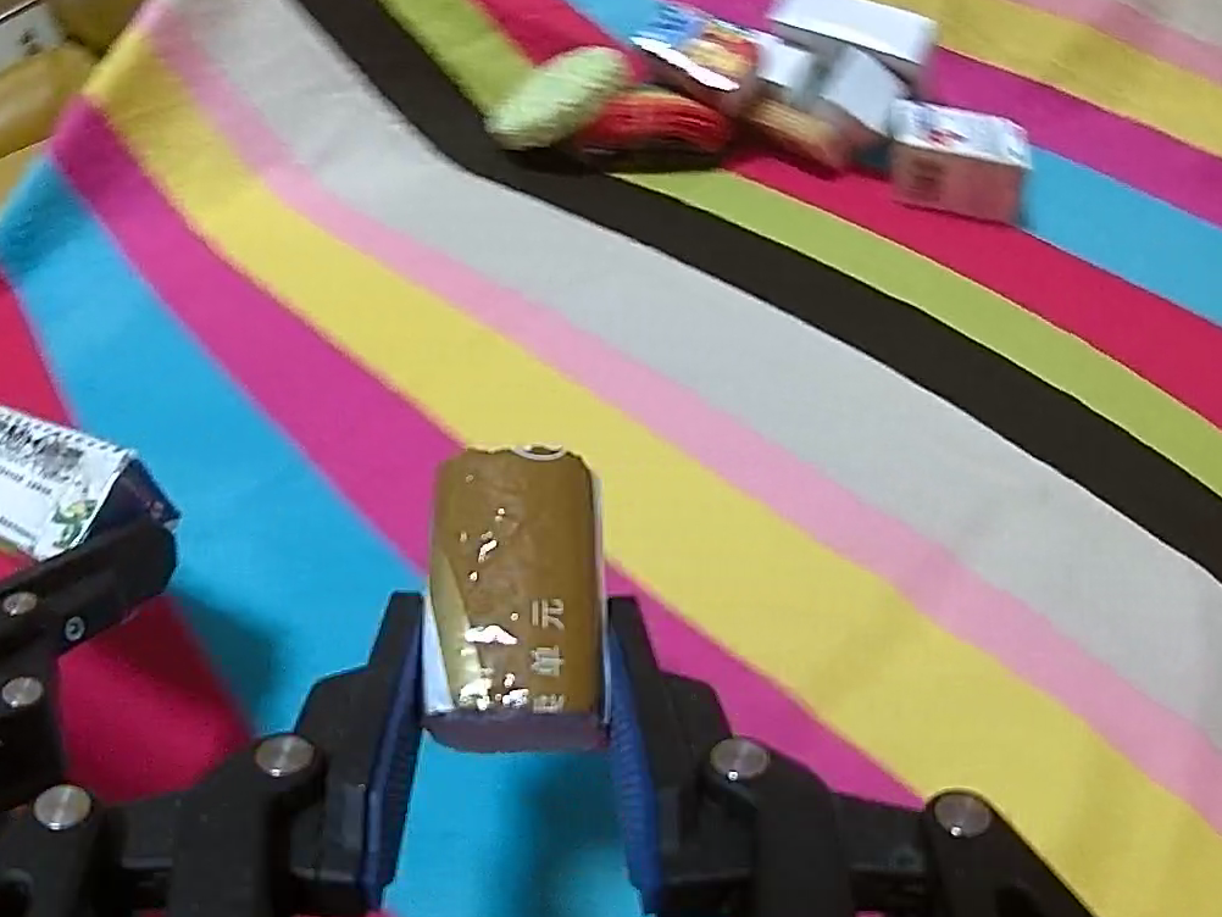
Quick check: width of the gold box? Use centimetres. Leave out the unit.
Answer:
2.6
What's the z-distance of the gold box from the camera? Use centimetres. Leave out the unit.
Answer:
10.8
